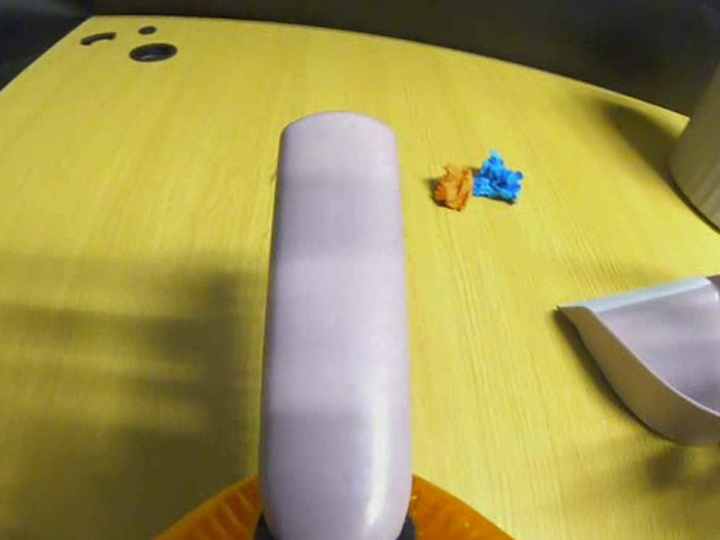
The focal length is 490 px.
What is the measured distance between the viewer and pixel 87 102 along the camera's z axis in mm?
398

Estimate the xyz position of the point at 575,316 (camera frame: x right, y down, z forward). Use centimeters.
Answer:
(14.9, 3.6, 31.1)

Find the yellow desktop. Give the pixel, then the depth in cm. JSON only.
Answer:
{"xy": [44, 313], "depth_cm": 24.9}

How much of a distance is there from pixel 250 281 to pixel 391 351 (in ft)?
0.621

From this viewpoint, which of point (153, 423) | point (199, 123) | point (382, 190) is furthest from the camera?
point (199, 123)

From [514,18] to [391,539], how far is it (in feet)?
2.134

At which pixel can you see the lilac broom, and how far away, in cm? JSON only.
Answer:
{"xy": [338, 313], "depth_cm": 12.1}

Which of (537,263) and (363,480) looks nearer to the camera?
(363,480)

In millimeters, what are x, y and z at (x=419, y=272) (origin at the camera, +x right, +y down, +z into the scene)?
(40, 2, 324)

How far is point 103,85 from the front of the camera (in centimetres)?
42.1

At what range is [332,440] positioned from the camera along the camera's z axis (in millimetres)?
108

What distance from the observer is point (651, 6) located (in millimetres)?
458

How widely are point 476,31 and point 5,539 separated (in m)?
0.734

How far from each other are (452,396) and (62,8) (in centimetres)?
70.7

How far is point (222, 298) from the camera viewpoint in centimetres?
28.1

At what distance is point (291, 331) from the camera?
12.0 centimetres

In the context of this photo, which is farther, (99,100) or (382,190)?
(99,100)

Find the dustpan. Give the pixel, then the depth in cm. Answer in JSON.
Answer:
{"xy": [694, 357], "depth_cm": 31.3}

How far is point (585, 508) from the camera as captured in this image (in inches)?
8.88

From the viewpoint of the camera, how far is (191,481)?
0.206m
